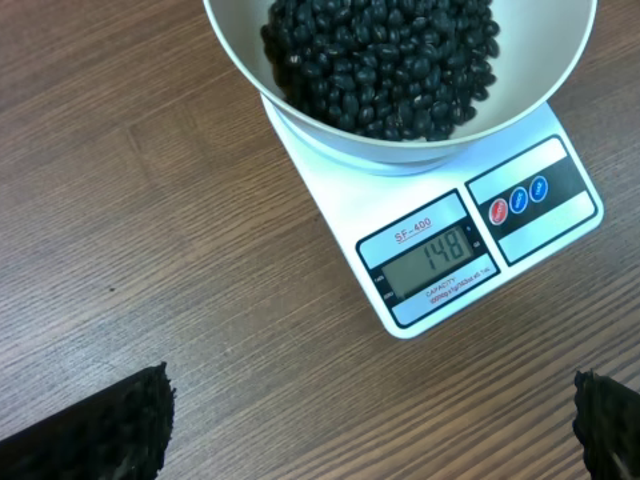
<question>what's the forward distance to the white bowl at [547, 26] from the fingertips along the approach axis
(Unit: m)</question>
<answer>That'd be 0.165 m.</answer>
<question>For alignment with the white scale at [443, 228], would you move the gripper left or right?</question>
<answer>It's right for the white scale at [443, 228].</answer>
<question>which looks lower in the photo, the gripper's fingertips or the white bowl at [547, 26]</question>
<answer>The gripper's fingertips are lower in the photo.</answer>
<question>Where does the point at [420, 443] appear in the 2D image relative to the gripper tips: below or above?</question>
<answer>In the 2D image, the point at [420, 443] is below the gripper tips.</answer>
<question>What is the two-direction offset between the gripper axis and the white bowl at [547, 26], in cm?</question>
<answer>Go 8.0 cm right and 7.4 cm up.</answer>
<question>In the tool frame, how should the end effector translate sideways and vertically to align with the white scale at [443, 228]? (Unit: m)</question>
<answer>Shift 0.034 m right and 0.030 m down.</answer>
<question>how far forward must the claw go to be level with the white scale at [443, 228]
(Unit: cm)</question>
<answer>15.5 cm along the approach axis.</answer>
